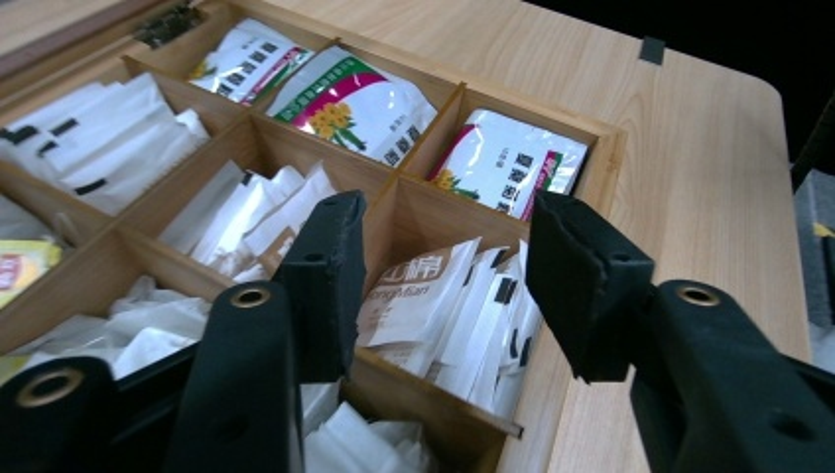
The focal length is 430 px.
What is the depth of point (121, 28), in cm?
19.3
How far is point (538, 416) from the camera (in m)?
0.12
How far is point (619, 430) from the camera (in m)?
0.19
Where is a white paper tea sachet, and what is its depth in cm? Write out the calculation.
Location: (509, 158)
Opposite edges: (452, 144), (571, 188)
Size in the image = √((571 - 452)² + (188 - 144)²) = 127 px
Real size ≈ 5.7 cm
Depth = focal length × real size / size in the image = 430 × 5.7 / 127 = 19.3 cm
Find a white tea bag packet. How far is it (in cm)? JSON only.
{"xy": [256, 56], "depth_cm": 20.8}
